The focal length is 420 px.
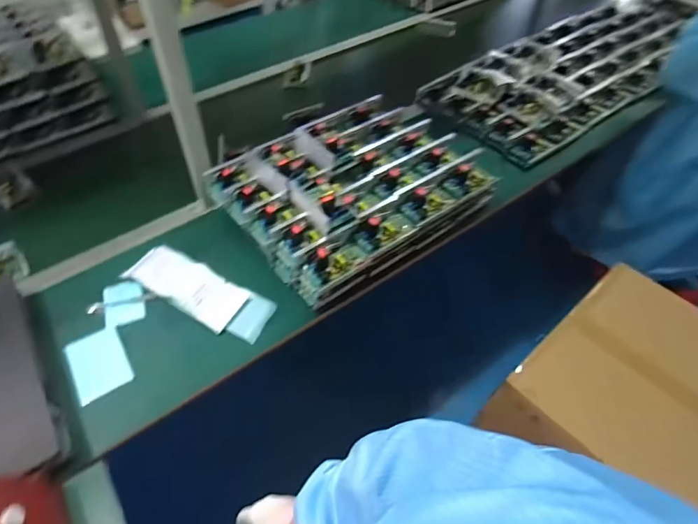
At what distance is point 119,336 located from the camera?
77.0 cm

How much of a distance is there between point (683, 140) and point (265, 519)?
1.42 m

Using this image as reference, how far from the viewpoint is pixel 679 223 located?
1446 mm

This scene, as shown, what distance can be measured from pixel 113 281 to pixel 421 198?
0.68 meters

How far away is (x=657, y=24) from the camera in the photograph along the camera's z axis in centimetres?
152.3

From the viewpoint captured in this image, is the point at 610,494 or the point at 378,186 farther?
the point at 378,186

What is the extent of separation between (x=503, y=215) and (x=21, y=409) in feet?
4.48

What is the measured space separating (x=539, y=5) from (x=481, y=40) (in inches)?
11.49

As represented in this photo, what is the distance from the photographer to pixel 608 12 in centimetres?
161.1

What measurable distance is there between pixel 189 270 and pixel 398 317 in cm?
46.6

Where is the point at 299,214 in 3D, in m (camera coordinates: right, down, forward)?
(-0.099, -0.094, 0.830)

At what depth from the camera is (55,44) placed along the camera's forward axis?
954mm

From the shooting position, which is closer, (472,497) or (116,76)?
(472,497)

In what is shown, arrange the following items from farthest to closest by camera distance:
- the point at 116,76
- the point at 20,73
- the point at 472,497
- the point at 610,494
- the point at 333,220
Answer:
the point at 116,76
the point at 20,73
the point at 333,220
the point at 472,497
the point at 610,494

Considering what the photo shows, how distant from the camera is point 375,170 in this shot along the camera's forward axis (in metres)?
0.93

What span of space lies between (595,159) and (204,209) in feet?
3.97

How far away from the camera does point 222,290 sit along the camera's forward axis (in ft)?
2.73

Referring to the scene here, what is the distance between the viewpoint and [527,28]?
196.8 cm

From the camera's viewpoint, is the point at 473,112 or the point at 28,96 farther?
the point at 473,112

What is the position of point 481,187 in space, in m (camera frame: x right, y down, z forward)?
(0.290, -0.165, 0.978)

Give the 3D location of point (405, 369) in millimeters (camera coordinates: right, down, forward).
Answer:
(120, 235, 944)

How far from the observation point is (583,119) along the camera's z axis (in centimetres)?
127.1

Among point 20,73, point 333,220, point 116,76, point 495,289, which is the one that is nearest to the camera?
point 333,220
